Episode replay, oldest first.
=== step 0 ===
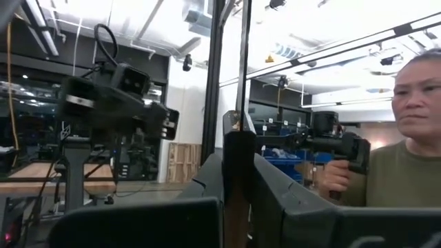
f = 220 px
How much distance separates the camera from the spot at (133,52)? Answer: 16.3 ft
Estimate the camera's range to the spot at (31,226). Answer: 7.1 ft
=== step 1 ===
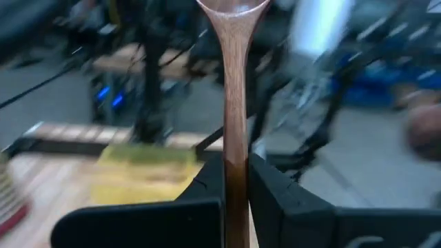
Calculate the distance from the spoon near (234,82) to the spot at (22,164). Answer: 2.5 ft
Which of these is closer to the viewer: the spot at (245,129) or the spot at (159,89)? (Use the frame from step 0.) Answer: the spot at (245,129)
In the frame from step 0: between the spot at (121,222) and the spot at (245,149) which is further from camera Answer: the spot at (245,149)
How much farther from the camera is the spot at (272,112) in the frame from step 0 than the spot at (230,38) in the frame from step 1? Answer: 17.4 ft
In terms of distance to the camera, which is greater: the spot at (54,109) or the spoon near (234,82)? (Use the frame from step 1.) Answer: the spot at (54,109)
